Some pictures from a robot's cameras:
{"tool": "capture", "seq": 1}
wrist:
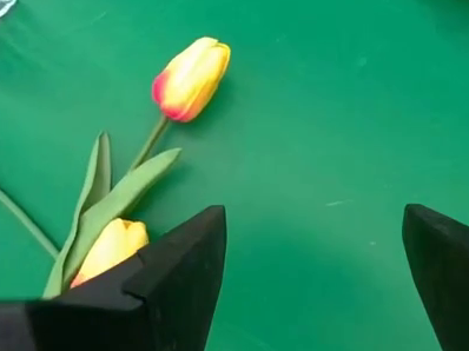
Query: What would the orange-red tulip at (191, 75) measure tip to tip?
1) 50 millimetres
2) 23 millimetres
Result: 1
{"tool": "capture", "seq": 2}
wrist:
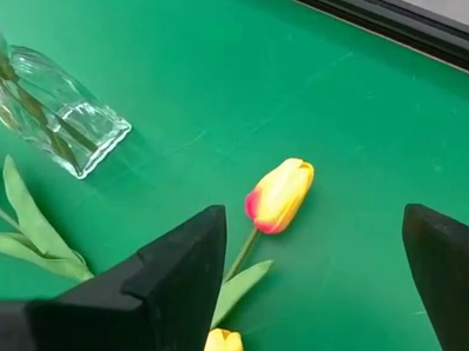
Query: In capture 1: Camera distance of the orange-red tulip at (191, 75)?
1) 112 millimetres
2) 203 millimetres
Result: 2
